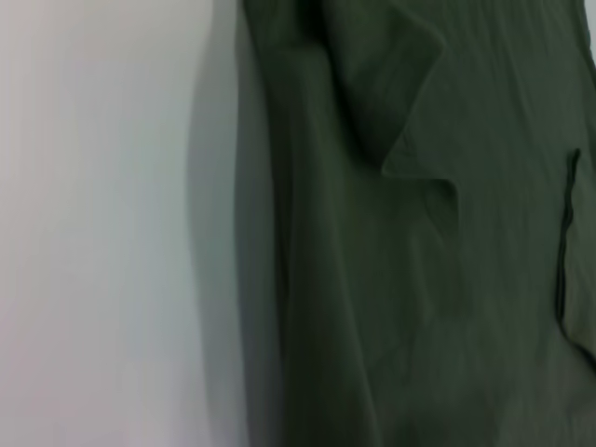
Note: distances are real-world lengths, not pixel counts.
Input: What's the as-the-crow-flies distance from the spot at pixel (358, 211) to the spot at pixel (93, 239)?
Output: 11.4 cm.
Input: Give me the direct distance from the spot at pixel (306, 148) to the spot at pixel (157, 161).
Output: 5.7 cm.
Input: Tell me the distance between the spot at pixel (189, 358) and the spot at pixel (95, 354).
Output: 3.0 cm.
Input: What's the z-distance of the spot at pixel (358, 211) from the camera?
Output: 23.4 cm.
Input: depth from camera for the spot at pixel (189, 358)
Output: 17.0 cm.
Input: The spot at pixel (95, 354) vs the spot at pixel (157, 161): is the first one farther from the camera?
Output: No.
